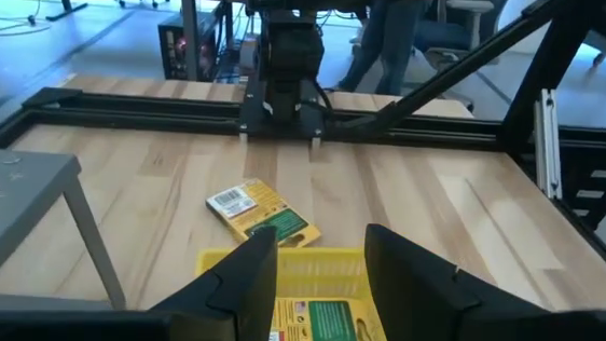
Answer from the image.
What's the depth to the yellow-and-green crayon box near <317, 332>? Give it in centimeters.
26.0
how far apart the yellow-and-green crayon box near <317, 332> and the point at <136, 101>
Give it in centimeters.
46.4
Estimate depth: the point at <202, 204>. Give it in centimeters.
40.0
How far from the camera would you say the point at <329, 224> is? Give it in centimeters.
39.3
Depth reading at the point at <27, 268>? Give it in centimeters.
30.7
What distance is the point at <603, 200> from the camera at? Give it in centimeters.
60.7
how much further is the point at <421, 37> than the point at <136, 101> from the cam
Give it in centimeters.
179.9
